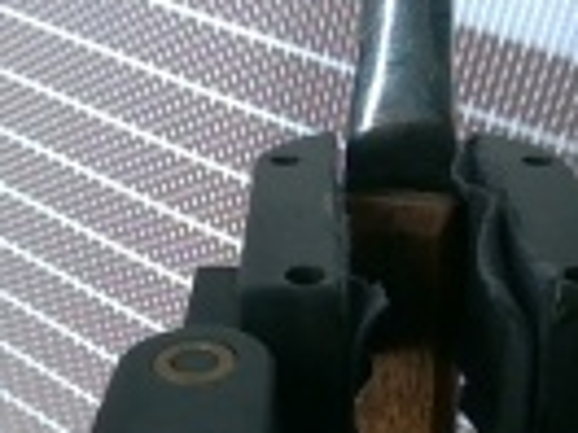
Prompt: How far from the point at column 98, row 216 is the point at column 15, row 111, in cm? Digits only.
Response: 3.0

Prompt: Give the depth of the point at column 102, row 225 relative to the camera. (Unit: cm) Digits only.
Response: 20.0

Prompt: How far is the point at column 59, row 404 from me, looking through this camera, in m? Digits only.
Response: 0.222

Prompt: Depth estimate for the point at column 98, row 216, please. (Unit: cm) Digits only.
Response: 19.9

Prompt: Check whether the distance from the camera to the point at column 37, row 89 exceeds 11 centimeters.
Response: yes

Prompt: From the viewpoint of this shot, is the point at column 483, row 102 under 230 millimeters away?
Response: yes

